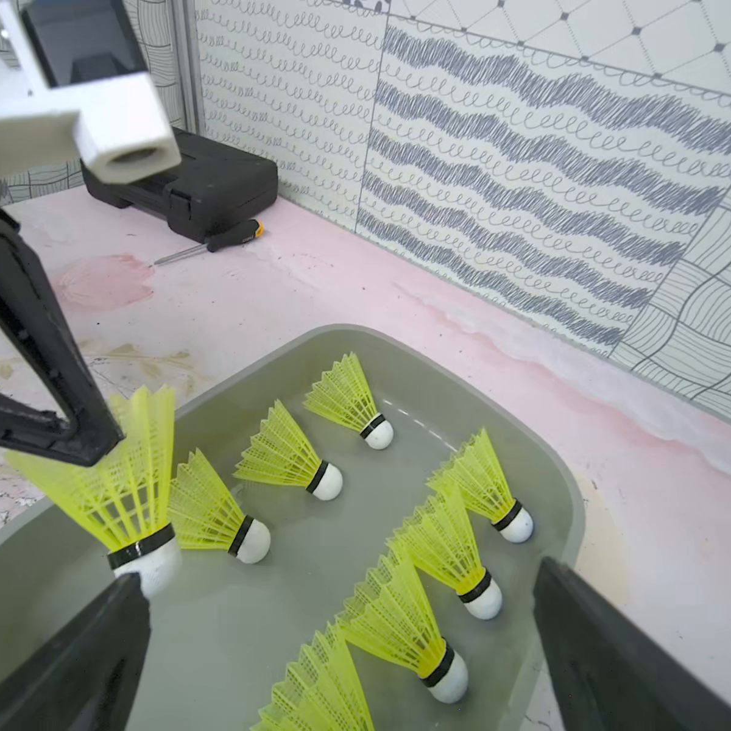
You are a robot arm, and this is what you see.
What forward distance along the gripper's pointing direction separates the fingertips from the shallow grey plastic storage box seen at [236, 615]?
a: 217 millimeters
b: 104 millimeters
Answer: b: 104 millimeters
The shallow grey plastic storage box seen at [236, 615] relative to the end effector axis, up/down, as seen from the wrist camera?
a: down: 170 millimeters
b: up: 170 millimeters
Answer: a: down: 170 millimeters
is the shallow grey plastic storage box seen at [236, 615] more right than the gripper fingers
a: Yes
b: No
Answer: b: No
